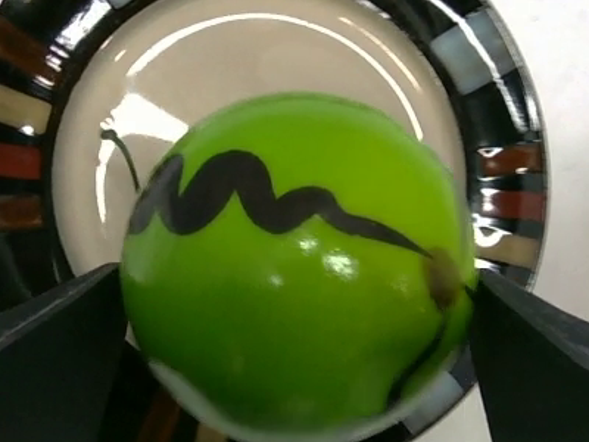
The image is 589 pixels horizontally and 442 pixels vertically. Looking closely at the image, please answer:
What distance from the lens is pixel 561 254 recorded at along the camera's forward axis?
26.0cm

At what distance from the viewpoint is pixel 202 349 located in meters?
0.114

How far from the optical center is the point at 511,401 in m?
0.114

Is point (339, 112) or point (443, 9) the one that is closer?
point (339, 112)

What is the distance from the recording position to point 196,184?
11.9cm

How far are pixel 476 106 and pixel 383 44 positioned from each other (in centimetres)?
4.6

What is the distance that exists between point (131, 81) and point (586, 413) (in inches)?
7.39

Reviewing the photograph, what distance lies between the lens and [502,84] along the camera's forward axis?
0.229 metres

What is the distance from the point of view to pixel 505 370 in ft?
0.383

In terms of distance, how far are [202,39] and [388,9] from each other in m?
0.075

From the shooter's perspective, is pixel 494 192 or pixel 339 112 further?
pixel 494 192

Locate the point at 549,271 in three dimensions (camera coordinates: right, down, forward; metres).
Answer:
(0.117, 0.023, 0.259)

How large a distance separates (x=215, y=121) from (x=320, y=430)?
0.228 ft

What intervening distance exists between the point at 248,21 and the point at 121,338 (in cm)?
13.6

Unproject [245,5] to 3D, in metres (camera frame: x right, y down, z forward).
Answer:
(-0.019, -0.085, 0.225)

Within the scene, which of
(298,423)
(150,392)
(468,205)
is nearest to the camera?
(298,423)

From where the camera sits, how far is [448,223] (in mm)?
121

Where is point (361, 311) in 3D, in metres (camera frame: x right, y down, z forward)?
(0.013, 0.017, 0.108)

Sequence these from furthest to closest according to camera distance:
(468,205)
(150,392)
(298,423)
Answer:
(468,205), (150,392), (298,423)

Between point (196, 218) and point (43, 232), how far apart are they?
0.111 metres

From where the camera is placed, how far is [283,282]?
0.353ft

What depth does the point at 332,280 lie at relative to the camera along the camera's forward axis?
0.107 m

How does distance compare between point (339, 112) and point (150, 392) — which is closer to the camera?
point (339, 112)
